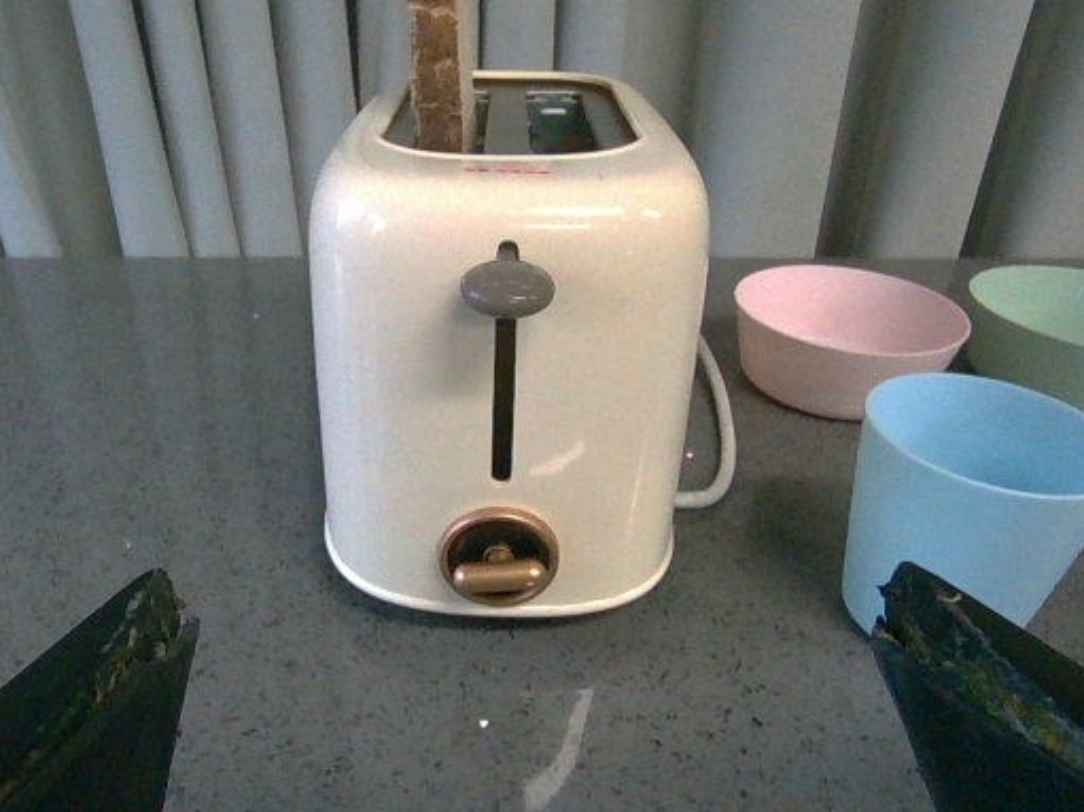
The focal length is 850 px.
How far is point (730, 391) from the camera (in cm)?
45.5
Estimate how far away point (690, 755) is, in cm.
25.8
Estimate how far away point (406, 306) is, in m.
0.244
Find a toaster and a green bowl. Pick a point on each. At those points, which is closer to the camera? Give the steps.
Toaster: pixel (510, 287), depth ≈ 21.6 cm
Green bowl: pixel (1042, 350), depth ≈ 41.9 cm
Compare the depths: 21.6 < 41.9
Answer: toaster
